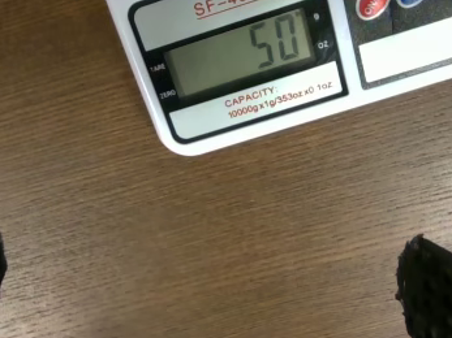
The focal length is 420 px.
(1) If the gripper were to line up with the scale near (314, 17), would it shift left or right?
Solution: right
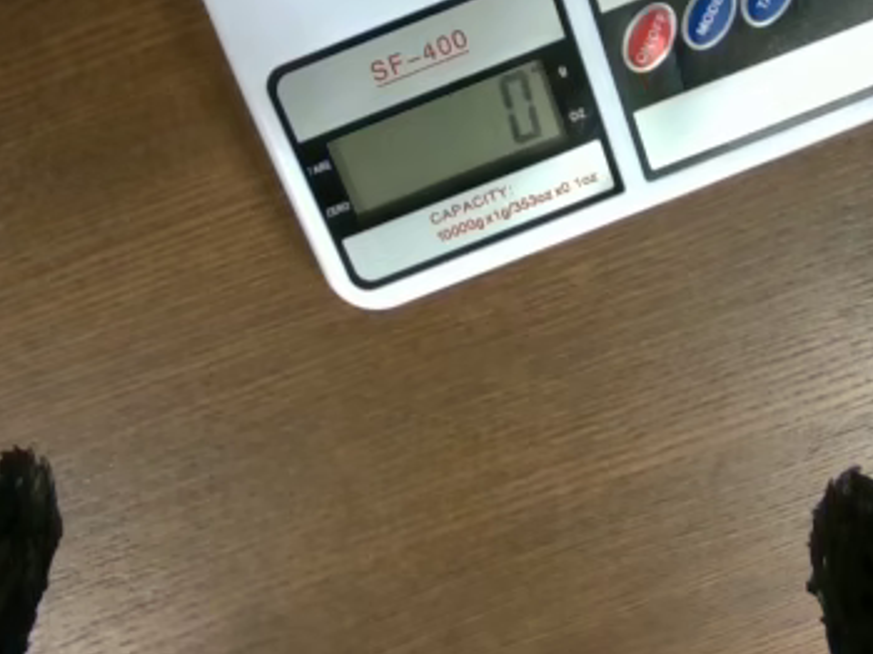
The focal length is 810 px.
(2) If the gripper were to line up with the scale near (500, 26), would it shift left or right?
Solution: right
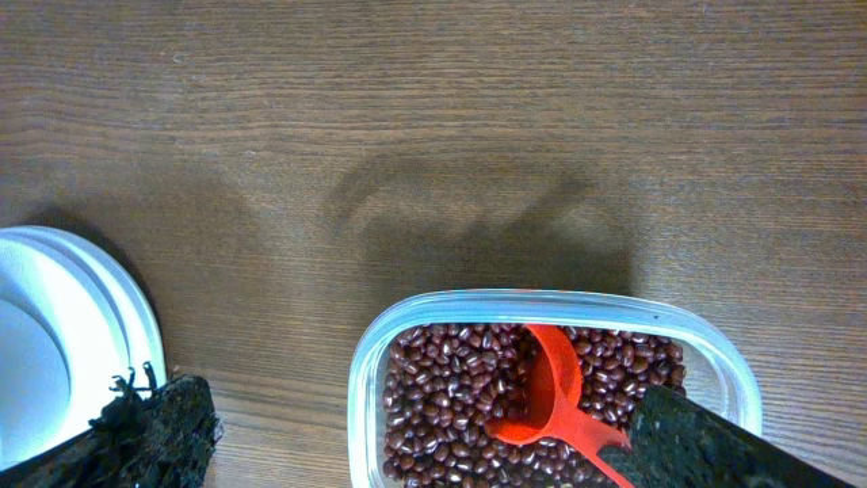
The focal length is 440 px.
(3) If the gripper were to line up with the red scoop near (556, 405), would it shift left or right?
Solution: right
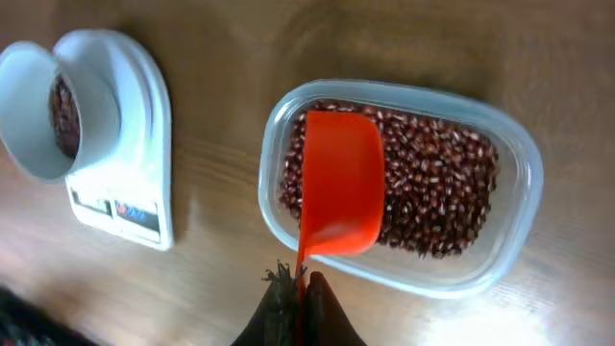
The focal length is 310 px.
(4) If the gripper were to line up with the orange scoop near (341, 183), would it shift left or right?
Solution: right
